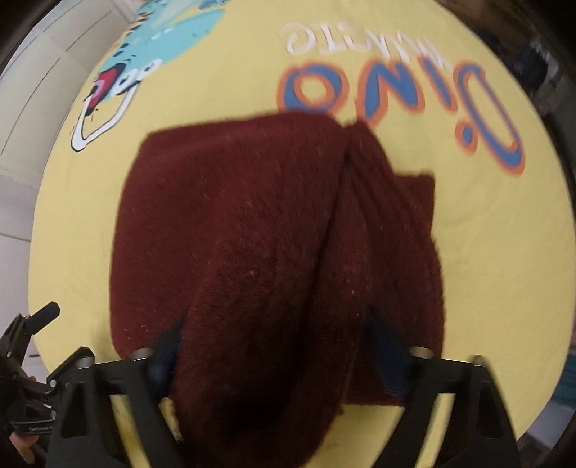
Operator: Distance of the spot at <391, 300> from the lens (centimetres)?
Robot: 12.9 cm
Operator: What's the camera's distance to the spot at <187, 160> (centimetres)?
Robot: 13.5 cm
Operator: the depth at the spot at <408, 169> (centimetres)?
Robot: 17.6 cm
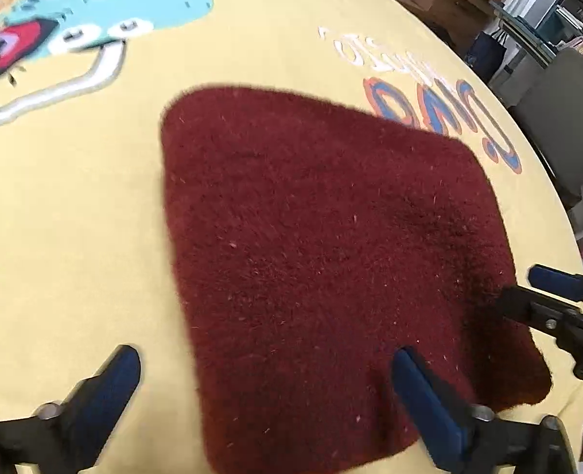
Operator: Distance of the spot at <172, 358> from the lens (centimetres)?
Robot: 17.3 cm
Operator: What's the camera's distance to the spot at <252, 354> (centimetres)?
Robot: 11.8 cm
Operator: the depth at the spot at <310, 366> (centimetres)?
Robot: 12.2 cm
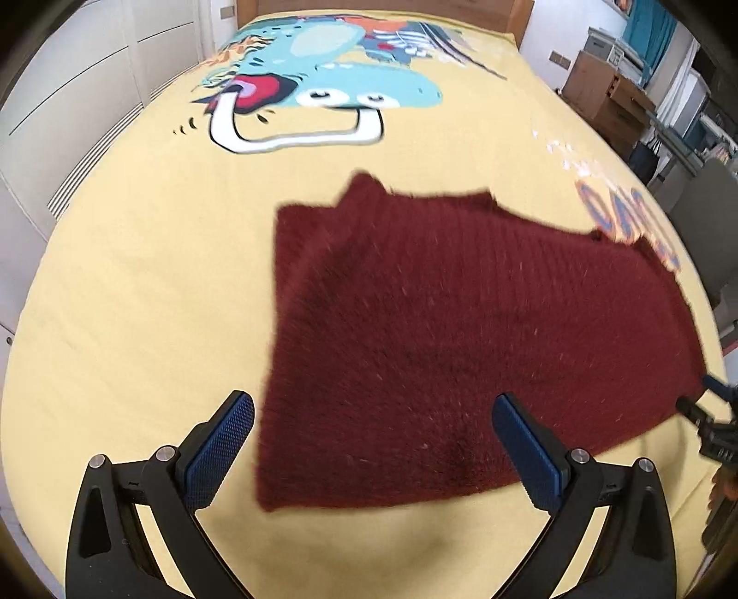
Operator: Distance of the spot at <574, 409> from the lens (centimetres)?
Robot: 17.2 cm
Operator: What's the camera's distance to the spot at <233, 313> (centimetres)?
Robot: 19.4 cm
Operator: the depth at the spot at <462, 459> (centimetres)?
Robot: 15.5 cm
